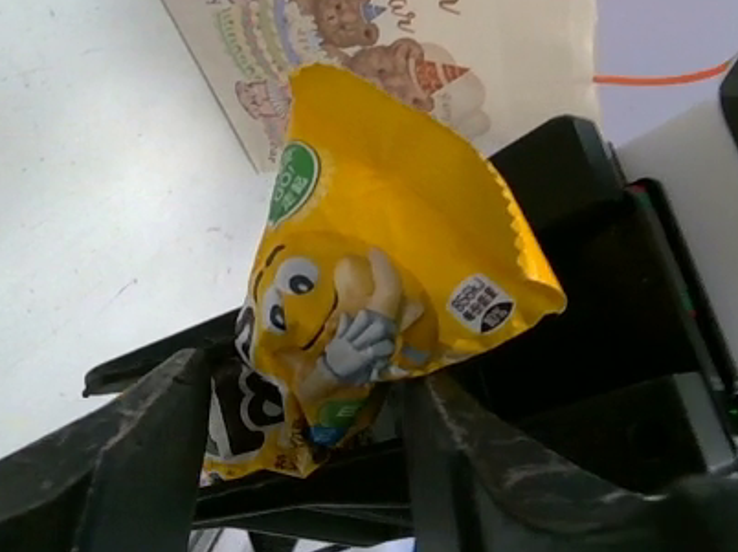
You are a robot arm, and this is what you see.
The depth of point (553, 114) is 47.9cm.
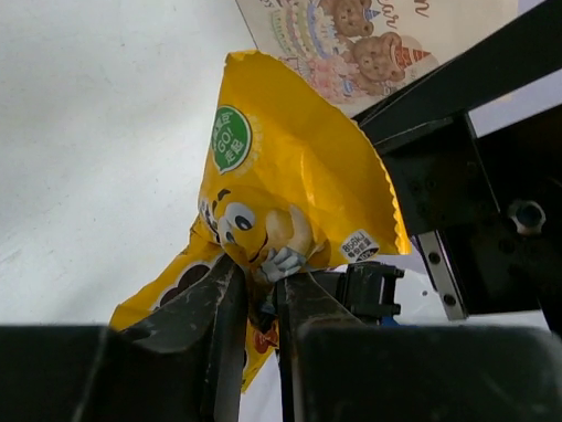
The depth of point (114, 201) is 31.8cm.
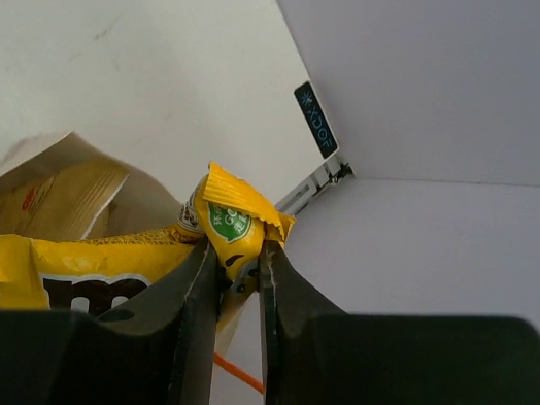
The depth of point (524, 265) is 36.2cm.
